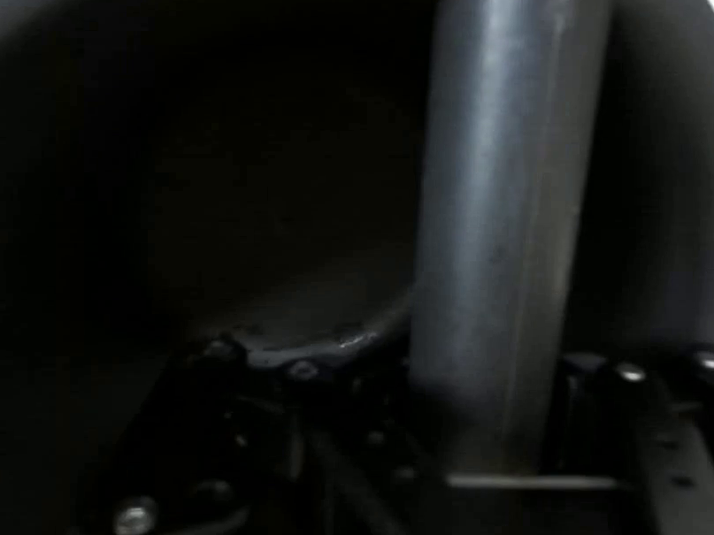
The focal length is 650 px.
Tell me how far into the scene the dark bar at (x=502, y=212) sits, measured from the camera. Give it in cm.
10 centimeters.
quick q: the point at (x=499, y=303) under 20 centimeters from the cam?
Yes
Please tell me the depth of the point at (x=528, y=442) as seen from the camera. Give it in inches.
The camera is 4 inches from the point at (x=528, y=442).
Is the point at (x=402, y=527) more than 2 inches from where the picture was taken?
Yes
